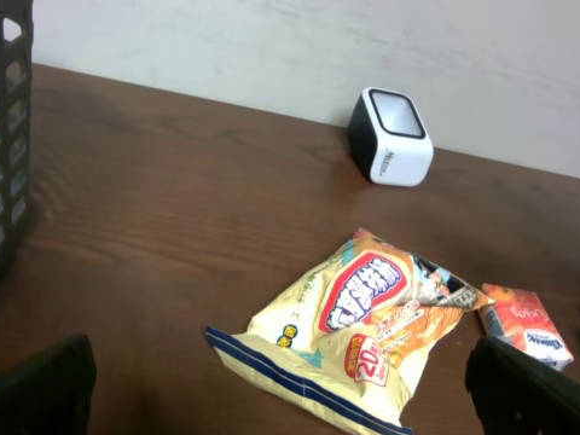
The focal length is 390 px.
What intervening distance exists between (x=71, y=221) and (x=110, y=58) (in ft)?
1.023

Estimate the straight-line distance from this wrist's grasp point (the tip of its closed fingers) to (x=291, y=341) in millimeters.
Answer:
193

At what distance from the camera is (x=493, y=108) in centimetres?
65.0

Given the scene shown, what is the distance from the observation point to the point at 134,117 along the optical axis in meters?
0.479

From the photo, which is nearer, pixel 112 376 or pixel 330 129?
pixel 112 376

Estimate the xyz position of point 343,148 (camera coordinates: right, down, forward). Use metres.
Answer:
(0.078, -0.102, 0.580)

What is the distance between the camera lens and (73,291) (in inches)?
10.69

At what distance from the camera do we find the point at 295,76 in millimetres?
578

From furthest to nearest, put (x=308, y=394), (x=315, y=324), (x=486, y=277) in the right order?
(x=486, y=277) → (x=315, y=324) → (x=308, y=394)

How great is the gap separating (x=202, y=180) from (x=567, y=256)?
18.61 inches

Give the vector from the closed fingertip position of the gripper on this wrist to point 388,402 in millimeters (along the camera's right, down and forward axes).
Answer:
(55, 63, 110)

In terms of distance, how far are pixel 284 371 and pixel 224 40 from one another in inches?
18.16

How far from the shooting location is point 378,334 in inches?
10.93

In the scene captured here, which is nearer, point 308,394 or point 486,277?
point 308,394

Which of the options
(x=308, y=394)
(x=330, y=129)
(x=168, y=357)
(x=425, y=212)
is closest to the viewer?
(x=308, y=394)

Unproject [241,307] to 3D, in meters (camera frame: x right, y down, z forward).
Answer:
(-0.038, 0.070, 0.303)

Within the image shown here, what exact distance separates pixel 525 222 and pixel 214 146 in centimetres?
43.9

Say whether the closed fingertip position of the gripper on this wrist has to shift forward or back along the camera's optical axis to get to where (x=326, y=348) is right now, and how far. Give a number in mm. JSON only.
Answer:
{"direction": "forward", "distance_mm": 164}

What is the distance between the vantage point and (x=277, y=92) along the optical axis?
59.0 cm

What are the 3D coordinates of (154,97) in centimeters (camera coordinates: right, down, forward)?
(-18.8, -16.6, 53.5)

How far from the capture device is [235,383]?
0.254 metres

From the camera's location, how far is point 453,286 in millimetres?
310

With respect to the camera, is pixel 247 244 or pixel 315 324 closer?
pixel 315 324

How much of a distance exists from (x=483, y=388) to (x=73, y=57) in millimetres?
608

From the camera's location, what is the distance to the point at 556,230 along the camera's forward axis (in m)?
0.568

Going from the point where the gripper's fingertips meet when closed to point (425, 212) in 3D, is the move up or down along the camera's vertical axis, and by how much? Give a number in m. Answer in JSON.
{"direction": "up", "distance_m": 0.041}

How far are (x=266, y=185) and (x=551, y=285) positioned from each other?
344mm
